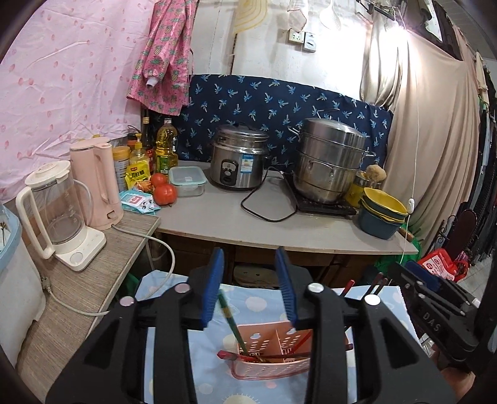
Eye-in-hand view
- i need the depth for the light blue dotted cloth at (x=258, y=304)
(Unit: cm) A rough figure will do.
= 40
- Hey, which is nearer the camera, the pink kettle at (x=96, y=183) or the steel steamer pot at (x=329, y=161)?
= pink kettle
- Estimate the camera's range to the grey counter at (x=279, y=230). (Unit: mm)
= 627
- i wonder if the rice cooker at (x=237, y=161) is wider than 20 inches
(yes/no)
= no
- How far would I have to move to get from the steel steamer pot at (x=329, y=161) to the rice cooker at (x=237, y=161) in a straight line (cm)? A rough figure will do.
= 36
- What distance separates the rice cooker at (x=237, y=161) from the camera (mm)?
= 752
